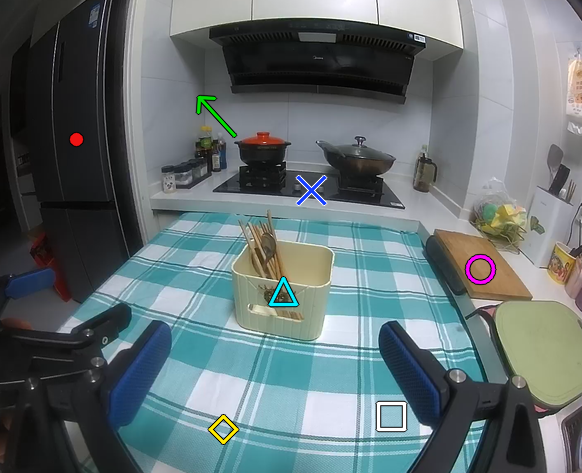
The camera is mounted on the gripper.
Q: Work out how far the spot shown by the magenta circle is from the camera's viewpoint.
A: Depth: 49.2 cm.
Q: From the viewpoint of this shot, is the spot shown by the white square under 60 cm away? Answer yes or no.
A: Yes.
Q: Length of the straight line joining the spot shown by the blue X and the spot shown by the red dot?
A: Somewhere around 108.2 cm.
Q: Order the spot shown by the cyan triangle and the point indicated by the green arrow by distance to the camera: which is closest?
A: the spot shown by the cyan triangle
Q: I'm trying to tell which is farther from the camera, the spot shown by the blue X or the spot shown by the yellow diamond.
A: The spot shown by the blue X sits farther back.
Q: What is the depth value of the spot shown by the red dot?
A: Its depth is about 75.9 cm.
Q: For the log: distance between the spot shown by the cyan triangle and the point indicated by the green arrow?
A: ~124.9 cm
